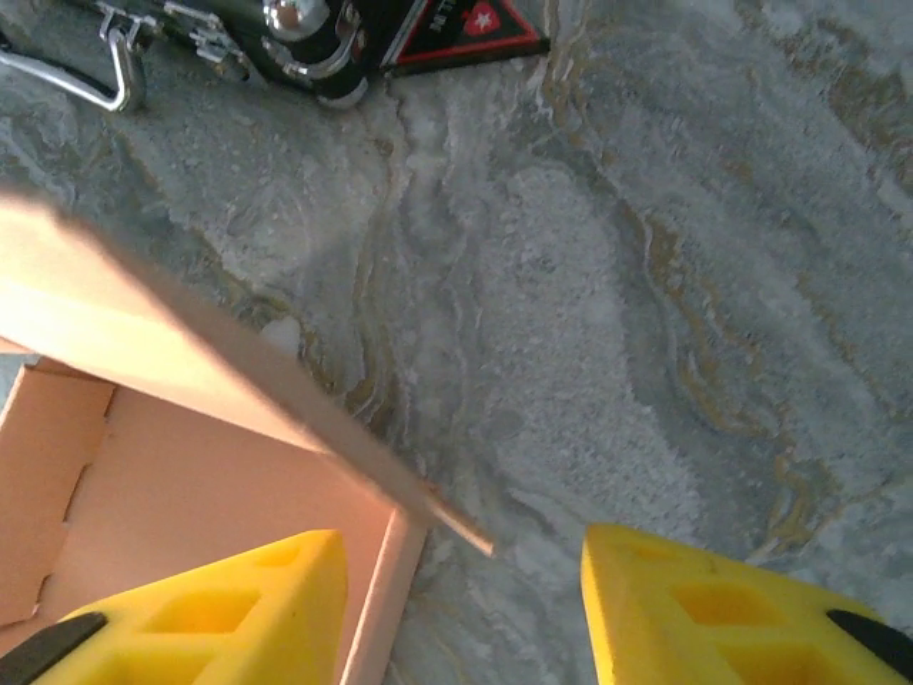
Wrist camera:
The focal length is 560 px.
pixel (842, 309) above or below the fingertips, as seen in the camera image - above
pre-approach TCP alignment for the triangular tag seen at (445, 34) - left: 6 mm, up: 90 mm
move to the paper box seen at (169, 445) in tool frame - left: 120 mm, down: 64 mm, forward: 120 mm
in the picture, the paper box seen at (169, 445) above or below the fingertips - above
